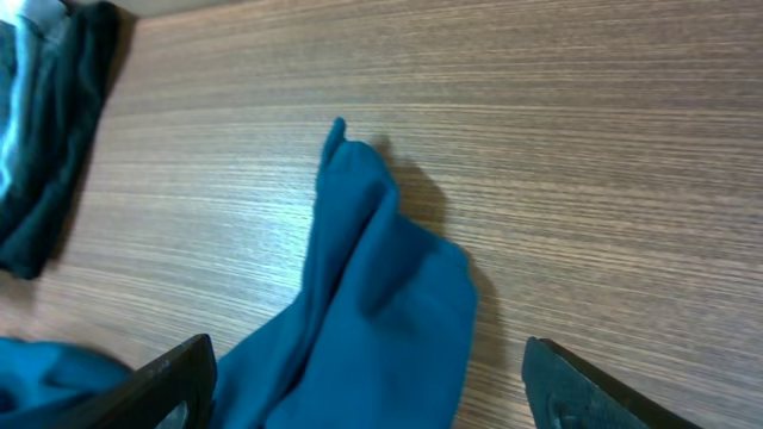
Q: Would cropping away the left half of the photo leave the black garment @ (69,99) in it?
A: No.
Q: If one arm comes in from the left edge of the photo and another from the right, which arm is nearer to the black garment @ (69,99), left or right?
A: Left.
